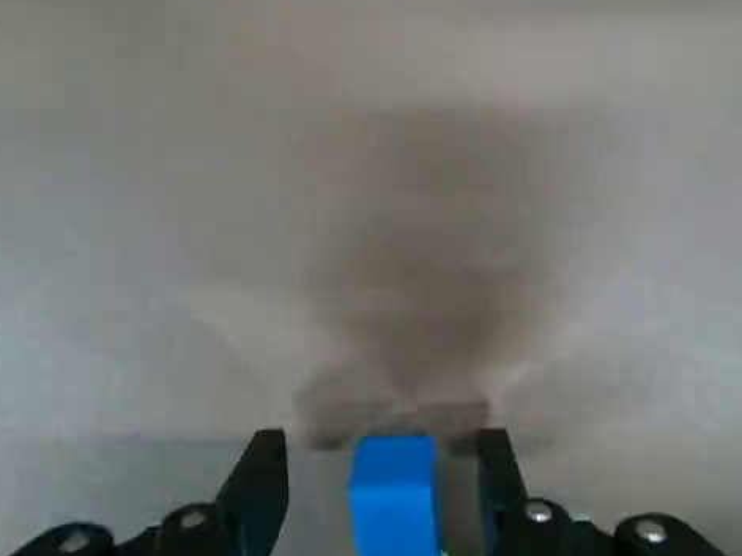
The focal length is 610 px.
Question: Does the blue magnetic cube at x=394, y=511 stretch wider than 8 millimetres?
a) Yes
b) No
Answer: a

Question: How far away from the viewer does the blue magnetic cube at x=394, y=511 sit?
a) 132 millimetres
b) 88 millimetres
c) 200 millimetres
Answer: a

